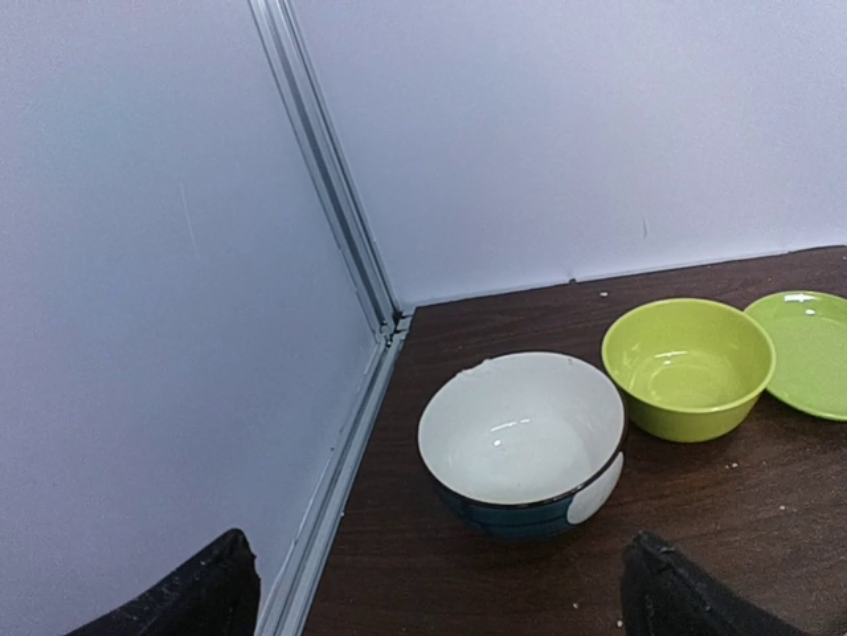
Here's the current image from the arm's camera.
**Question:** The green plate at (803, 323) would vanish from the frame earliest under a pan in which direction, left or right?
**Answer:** Left

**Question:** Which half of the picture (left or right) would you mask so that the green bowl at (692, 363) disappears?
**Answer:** Right

